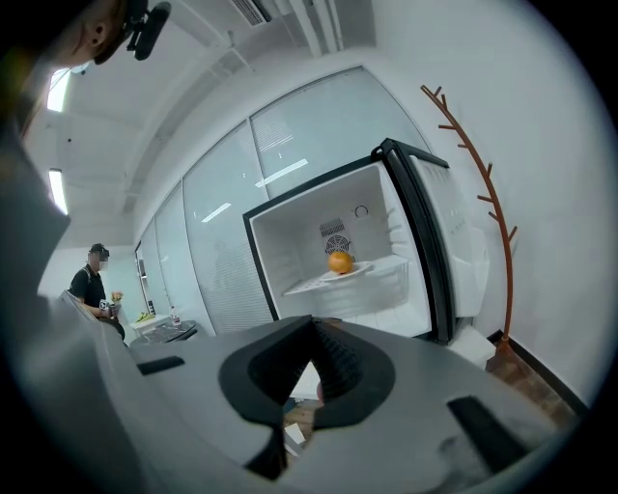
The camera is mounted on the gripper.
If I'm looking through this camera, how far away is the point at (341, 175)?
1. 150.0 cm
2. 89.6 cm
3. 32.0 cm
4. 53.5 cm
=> 3
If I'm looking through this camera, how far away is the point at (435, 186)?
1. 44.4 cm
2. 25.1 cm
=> 2
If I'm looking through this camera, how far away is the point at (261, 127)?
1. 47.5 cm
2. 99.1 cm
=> 2
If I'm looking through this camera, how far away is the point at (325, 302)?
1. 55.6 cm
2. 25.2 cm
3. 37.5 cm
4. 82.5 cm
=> 1
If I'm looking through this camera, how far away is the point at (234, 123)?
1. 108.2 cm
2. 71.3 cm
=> 1
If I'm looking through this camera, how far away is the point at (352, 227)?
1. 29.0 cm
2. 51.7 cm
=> 2
